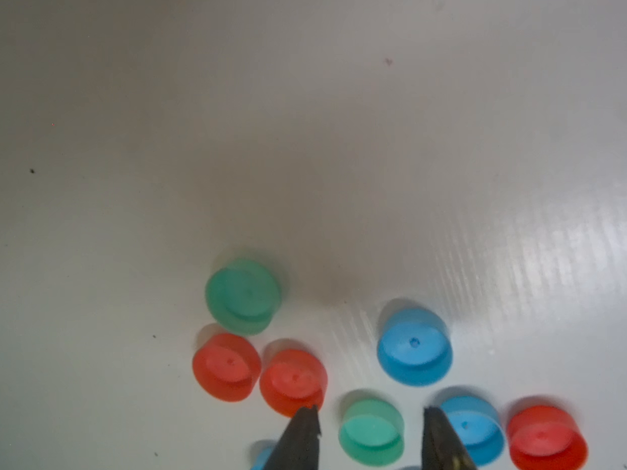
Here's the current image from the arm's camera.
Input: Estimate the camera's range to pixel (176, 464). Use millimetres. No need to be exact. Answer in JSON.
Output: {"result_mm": 186}
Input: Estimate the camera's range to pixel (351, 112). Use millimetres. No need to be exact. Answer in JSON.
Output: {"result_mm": 101}
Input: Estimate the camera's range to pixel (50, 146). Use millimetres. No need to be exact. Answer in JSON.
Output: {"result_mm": 140}
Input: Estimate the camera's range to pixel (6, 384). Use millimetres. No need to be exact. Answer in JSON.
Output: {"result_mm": 201}
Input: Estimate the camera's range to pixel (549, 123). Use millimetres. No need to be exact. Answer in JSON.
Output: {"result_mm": 84}
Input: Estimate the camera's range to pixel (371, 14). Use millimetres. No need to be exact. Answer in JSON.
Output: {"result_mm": 91}
